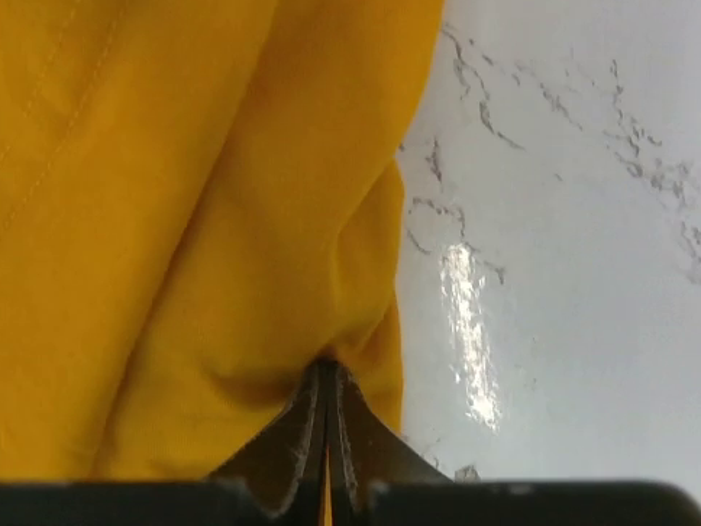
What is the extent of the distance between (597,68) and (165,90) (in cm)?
10.1

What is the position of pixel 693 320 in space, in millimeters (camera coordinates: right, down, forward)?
(91, 16, 151)

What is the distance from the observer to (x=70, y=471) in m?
0.144

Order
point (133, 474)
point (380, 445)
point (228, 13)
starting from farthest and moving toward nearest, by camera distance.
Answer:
point (133, 474) → point (228, 13) → point (380, 445)

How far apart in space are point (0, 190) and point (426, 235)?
106 millimetres

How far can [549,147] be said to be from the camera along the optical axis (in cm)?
14.2

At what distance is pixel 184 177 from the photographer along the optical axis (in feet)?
0.437

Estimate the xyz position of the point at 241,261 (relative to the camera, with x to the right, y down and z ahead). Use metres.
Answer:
(-0.027, 0.000, 0.139)

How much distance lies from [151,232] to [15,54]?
0.168ft

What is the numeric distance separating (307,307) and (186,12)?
0.237 ft

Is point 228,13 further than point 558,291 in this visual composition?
No

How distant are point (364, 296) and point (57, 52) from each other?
92 mm

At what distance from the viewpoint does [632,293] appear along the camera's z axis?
15.0cm

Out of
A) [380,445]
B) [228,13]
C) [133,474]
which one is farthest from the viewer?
[133,474]

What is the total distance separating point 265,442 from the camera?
0.092m

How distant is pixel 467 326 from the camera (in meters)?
0.151

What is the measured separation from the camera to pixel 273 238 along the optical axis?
13.7cm

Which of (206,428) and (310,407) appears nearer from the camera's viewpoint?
(310,407)

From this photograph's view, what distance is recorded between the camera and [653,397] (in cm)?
15.5

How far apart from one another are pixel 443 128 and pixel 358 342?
58mm

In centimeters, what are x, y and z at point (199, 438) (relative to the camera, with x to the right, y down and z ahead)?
(-4.0, 4.6, 14.6)

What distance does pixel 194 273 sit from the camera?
0.461ft

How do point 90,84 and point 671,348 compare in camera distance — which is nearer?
point 90,84
